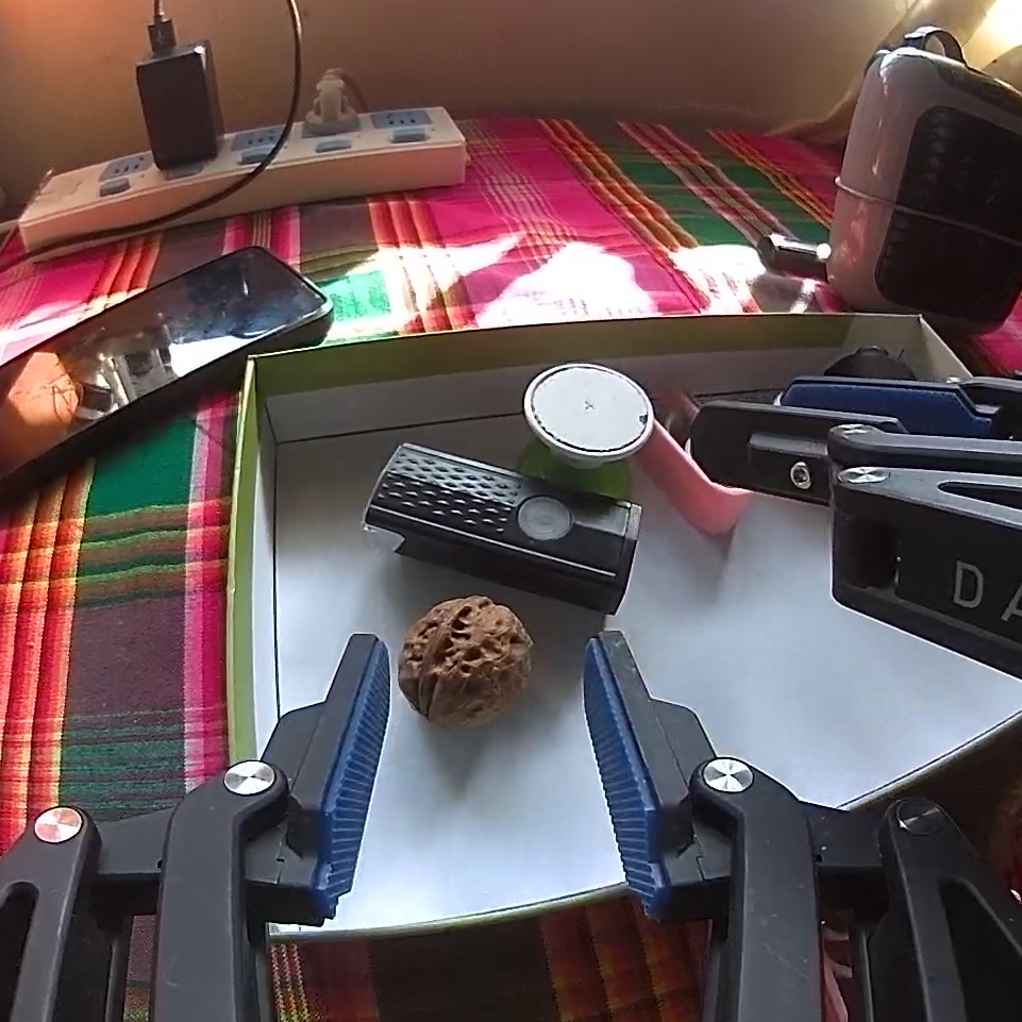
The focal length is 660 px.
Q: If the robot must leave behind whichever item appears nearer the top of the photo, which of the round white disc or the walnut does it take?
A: the walnut
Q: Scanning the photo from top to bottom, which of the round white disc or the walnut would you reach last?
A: the walnut
